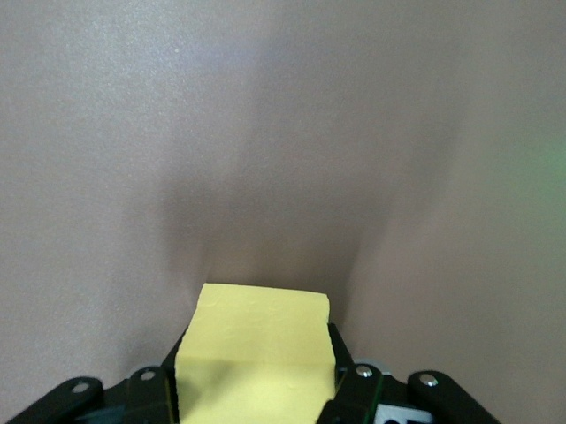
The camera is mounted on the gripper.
- Distance (point <329, 128>, point <535, 305>) (centimeters): 18
- Distance (point <340, 299>, point <147, 72>) (centimeters): 15
- Distance (point <387, 208>, point <179, 267>) (centimeters): 11
- which farther point <535, 305> vs point <340, 299>: point <535, 305>
- point <387, 208> camera distance (centimeters): 19
- point <329, 128> depth (centimeters): 17
- point <148, 155> depth from viewpoint (centimeters): 16
- point <147, 72> observed depth (centimeters): 15
